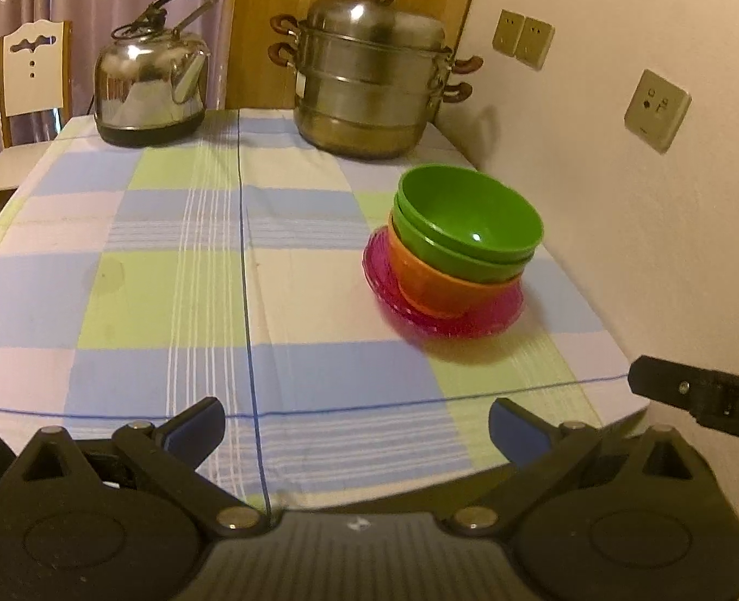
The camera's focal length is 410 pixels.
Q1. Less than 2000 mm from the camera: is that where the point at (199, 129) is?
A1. yes

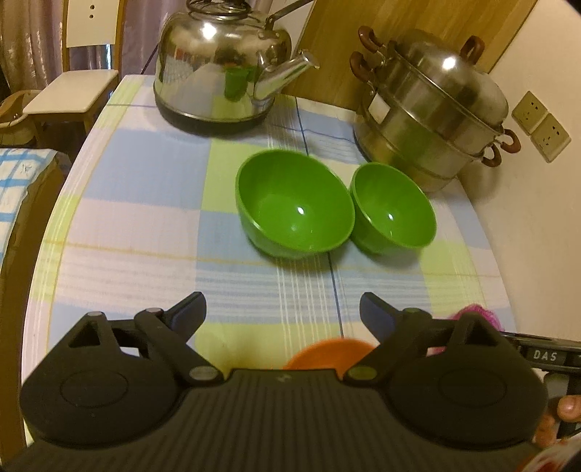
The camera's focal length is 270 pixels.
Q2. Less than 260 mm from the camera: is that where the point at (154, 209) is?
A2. no

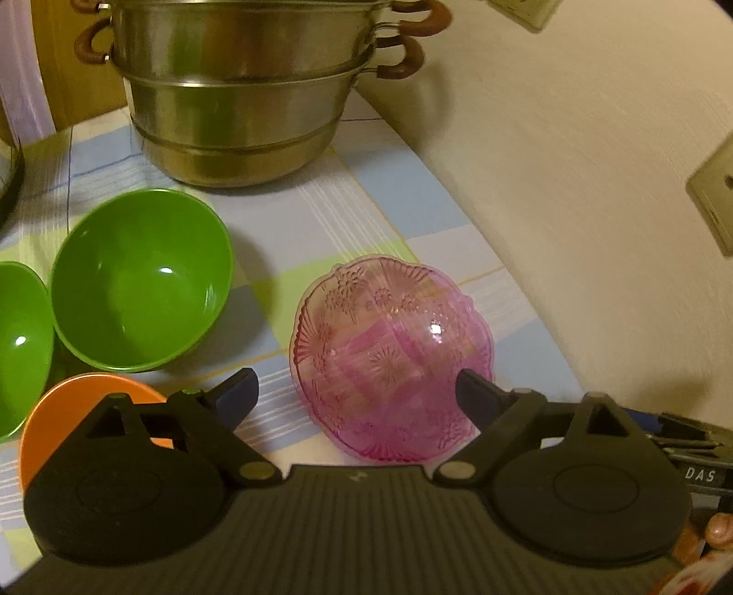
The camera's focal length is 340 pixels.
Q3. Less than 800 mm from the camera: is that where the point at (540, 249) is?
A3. yes

